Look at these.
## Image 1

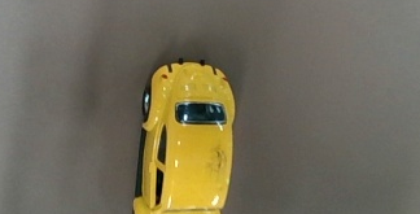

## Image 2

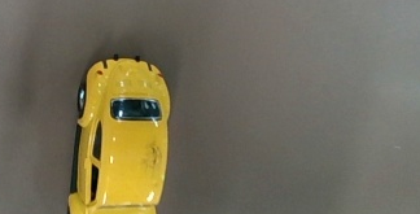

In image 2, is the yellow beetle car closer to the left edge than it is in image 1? yes
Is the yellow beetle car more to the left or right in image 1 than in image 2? right
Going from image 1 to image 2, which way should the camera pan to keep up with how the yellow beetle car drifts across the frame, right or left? left
